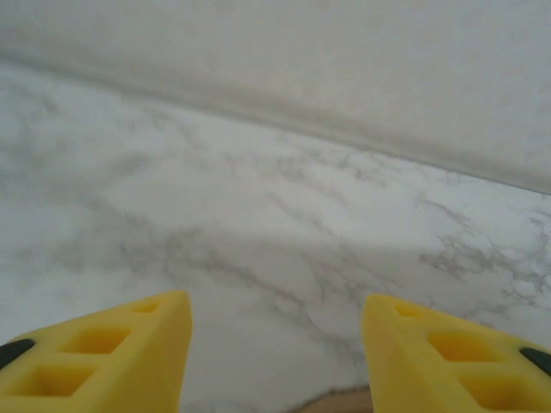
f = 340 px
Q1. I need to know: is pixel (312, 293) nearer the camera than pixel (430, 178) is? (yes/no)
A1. yes

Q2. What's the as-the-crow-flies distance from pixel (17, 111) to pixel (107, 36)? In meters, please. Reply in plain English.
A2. Pixel (17, 111) and pixel (107, 36) sit about 0.130 metres from each other.

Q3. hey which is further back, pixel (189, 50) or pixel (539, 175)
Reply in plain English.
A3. In this photo, of pixel (189, 50) and pixel (539, 175), the more distant one is pixel (539, 175).

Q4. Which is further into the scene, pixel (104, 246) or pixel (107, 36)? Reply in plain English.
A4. As for pixel (104, 246) and pixel (107, 36), the farther away is pixel (107, 36).

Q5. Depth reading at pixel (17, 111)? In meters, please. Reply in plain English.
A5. The depth of pixel (17, 111) is 0.350 metres.

